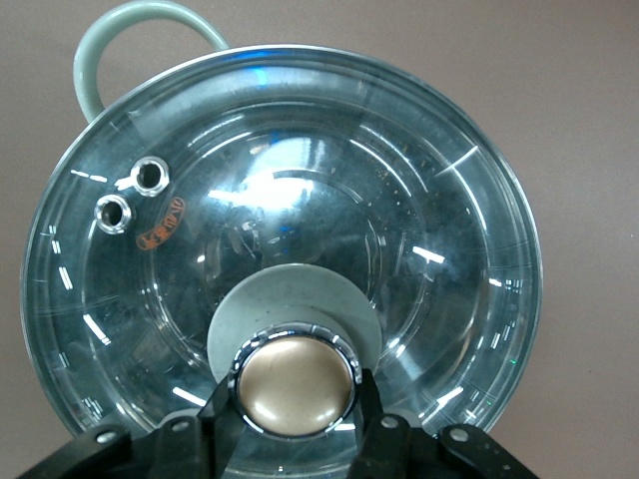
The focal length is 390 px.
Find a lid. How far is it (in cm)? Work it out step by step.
Location: (256, 159)
Endpoints: (28, 243), (536, 237)
Span in pixels = √((536 − 28)² + (243 − 237)²) = 508 px
Actual span ≈ 22.8 cm
Depth = focal length × actual span / span in pixels = 390 × 22.8 / 508 = 17.5 cm
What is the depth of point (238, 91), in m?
0.164
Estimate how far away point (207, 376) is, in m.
0.200
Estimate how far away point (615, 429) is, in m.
0.388
